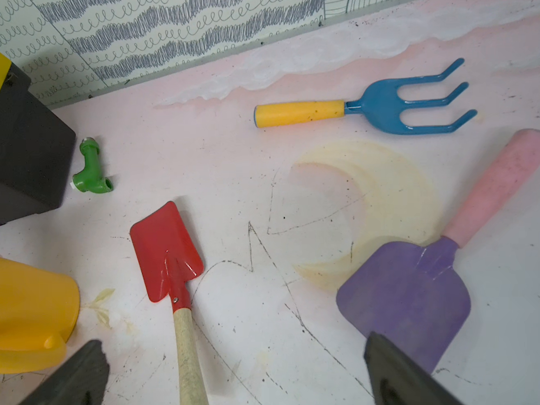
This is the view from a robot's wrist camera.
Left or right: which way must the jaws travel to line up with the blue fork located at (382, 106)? right
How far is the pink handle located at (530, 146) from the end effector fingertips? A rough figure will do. roughly 270 millimetres
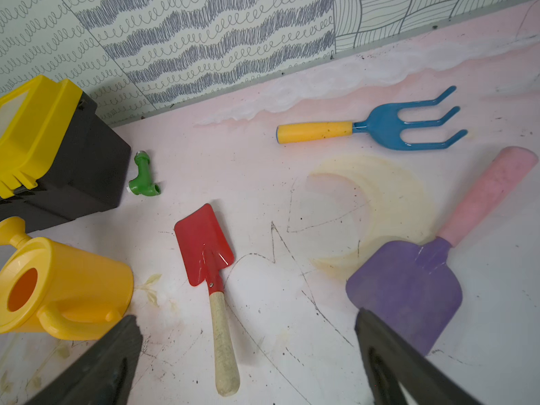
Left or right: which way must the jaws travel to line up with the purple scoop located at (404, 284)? right
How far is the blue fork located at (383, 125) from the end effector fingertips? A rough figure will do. roughly 298 millimetres
